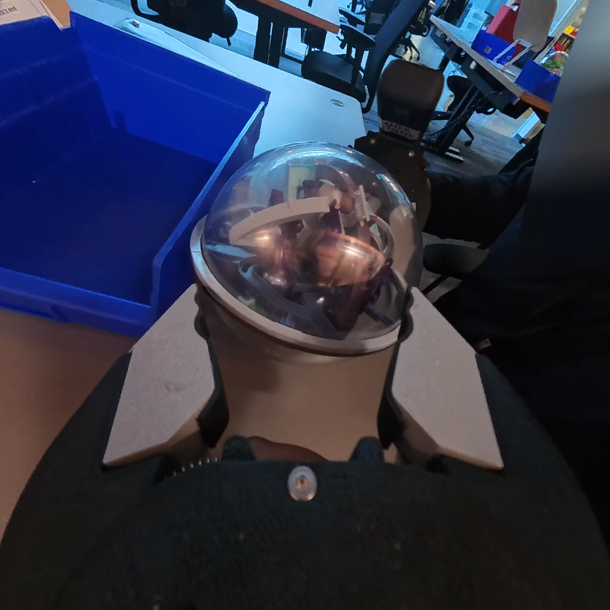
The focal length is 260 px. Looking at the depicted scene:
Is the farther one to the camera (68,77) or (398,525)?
(68,77)

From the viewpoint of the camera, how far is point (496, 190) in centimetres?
38.4

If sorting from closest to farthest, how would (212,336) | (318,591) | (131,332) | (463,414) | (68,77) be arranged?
(318,591) → (463,414) → (131,332) → (212,336) → (68,77)

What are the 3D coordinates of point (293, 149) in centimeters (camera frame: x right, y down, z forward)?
(-0.6, -8.9, 14.7)

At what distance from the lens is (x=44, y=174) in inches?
10.50

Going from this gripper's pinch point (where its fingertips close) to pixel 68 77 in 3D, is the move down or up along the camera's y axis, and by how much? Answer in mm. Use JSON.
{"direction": "up", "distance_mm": 225}

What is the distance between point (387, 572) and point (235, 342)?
20.5 cm

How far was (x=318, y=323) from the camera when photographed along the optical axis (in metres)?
0.116

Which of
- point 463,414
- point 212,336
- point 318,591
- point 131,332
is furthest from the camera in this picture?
point 212,336

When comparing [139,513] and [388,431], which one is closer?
[139,513]

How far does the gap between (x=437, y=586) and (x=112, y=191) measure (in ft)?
1.227

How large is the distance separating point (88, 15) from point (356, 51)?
1584 mm

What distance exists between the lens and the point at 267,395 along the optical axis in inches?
8.43

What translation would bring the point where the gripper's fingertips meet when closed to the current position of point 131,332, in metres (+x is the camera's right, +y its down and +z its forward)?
(-0.121, 0.034, 0.026)

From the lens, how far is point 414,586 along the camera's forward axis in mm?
38

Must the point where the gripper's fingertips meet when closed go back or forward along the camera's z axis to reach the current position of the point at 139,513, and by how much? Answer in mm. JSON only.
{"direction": "back", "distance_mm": 106}

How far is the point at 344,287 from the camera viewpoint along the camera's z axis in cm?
12.1

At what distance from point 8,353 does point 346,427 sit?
0.844 ft

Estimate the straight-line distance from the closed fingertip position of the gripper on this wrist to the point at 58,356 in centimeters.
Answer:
19.1

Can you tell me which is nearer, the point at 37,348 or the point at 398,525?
the point at 398,525

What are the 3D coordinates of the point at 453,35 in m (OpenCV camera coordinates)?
(1.301, -2.361, 2.241)

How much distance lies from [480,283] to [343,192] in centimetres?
27.9

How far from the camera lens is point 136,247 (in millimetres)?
253

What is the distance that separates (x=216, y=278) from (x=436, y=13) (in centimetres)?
641.9

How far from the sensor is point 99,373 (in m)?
0.190

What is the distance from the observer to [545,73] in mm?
1468

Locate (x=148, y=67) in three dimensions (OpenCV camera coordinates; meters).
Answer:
(-0.177, -0.268, 0.289)
